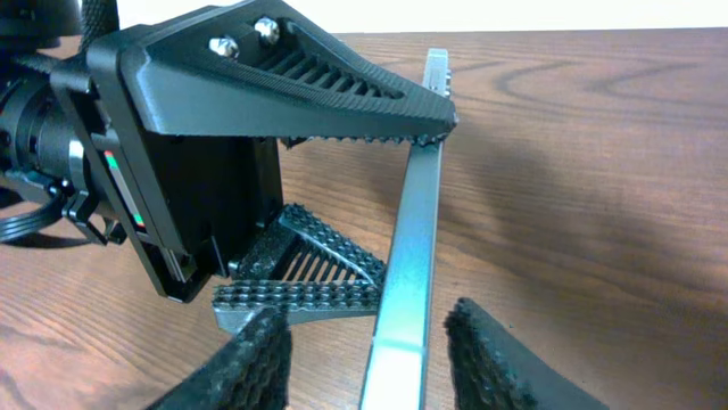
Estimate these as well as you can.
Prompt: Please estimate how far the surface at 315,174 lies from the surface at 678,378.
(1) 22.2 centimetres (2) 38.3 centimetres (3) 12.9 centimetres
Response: (2) 38.3 centimetres

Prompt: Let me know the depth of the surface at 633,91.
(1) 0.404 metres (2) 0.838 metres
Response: (1) 0.404 metres

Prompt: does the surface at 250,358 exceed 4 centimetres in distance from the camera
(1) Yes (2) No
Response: (1) Yes

